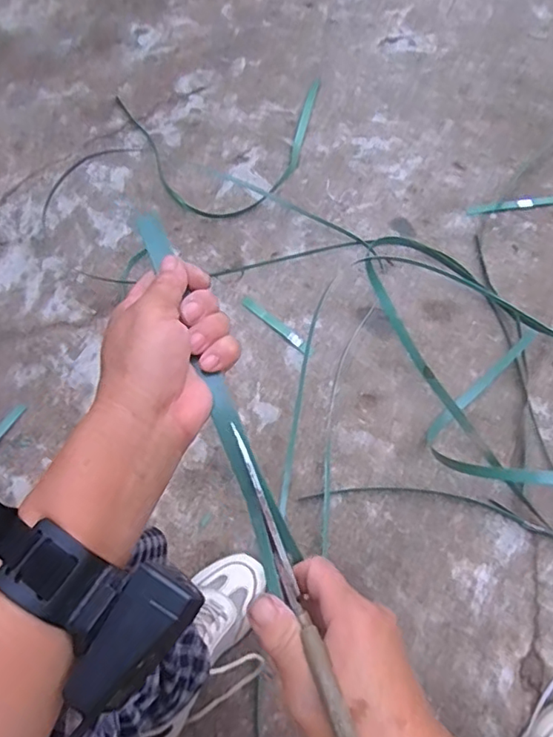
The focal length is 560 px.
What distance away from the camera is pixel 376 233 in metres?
1.00

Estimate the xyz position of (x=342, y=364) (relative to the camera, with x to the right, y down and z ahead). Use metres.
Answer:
(0.104, -0.006, 0.882)

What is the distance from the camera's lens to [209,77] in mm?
1187

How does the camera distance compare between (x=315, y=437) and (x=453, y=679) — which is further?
(x=315, y=437)

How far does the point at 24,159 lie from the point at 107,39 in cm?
36.9

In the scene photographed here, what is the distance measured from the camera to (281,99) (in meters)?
1.15

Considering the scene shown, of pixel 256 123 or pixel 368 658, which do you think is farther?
pixel 256 123

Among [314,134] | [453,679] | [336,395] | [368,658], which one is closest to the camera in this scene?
[368,658]

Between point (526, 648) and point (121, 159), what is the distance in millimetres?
1049

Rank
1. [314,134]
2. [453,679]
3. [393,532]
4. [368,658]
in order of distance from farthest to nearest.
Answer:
[314,134], [393,532], [453,679], [368,658]

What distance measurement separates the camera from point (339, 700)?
0.27 m

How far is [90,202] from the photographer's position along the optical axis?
1.05m

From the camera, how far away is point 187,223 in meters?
1.02

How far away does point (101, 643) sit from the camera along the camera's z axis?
0.26 m

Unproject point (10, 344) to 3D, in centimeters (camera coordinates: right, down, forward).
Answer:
(-42.5, -3.8, 89.8)

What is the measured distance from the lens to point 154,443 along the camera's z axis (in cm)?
29.5

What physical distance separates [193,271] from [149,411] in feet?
0.33

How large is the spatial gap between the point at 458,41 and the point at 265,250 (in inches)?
26.90

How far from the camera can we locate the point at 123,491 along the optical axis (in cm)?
28.6

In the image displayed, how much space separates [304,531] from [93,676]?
536mm

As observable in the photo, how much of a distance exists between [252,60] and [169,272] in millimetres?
1059

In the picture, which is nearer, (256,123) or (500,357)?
(500,357)

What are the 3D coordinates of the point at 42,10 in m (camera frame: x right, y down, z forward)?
(-0.531, -0.812, 1.276)
